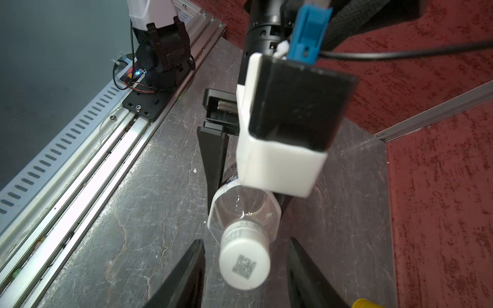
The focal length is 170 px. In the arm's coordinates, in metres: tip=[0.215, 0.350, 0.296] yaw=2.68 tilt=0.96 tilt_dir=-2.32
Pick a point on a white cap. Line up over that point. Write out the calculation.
White cap: at (244, 263)
Where the gripper would land: (244, 249)
Error right in the image ~ 0.001 m
Error up in the image ~ -0.006 m
Image right, in the arm's axes = (cos(yaw), sin(yaw)) = (cos(2.68), sin(2.68)) = (-0.895, 0.445)
Image up, in the arm's axes = (-sin(yaw), cos(yaw)) = (-0.445, -0.895)
Move = error right * image right + error up * image up = 0.001 * (-0.895, 0.445) + (-0.006) * (-0.445, -0.895) = (0.002, 0.006) m
New position = tip + move = (0.215, 0.350) + (0.002, 0.006) = (0.217, 0.356) m
Distance to move = sqrt(0.002**2 + 0.006**2) = 0.006 m
Lined up already (within 0.02 m)? 0.006 < 0.02, so yes
